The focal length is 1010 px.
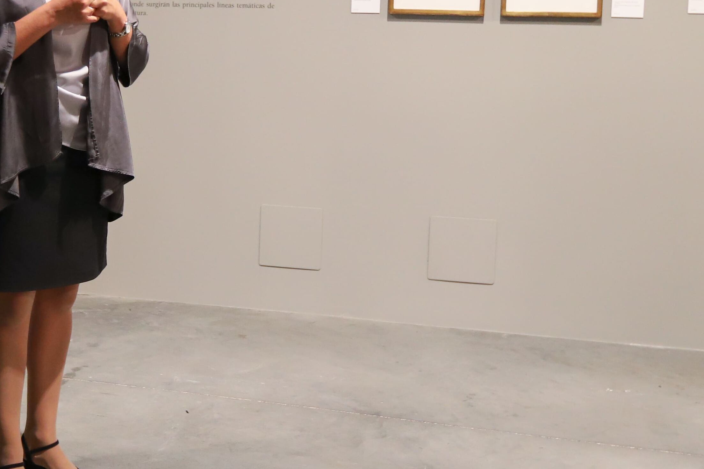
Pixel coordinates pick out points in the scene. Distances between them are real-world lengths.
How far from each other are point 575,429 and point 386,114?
1587 mm

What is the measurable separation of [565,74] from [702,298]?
1.08m

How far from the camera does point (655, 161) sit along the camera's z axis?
446 cm

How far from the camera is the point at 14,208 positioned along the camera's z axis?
246cm

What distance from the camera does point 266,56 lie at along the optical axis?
4.51 meters

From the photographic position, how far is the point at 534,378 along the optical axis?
13.4 feet

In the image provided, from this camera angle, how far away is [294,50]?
4500 millimetres

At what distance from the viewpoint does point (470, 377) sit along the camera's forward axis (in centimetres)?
403

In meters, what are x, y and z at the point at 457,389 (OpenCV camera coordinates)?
(0.37, 0.56, 3.89)

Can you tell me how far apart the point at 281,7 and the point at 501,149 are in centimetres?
114

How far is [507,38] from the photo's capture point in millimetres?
4414

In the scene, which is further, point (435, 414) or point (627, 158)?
point (627, 158)

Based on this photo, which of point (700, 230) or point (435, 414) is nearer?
point (435, 414)

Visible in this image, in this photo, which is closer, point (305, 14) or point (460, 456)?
point (460, 456)

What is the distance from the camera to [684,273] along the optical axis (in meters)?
4.53

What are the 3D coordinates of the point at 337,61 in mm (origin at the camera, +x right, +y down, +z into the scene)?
(-66, -770, 4493)

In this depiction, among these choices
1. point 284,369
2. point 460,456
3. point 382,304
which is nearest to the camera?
point 460,456

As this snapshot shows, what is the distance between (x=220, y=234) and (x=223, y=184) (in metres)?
0.23

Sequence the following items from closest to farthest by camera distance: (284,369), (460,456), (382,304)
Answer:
(460,456), (284,369), (382,304)

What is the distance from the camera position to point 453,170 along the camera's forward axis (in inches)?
179

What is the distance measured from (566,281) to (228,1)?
1.91 metres

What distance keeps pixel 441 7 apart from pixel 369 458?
6.73 feet

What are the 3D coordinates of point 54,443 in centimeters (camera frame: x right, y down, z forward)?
(-84, 59, 286)
